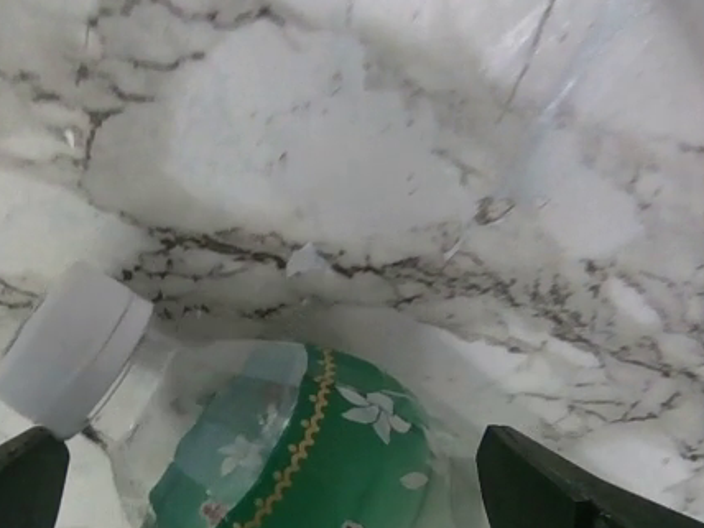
Working rightmost-first in the camera view, which should be grasped before the other, the white cap near 69,352 or the bottle near 301,502?
A. the bottle
B. the white cap
A
A tray lid slides in from the camera's right side. Which is hidden last: the bottle near 301,502 or the white cap near 69,352?
A. the bottle
B. the white cap
B
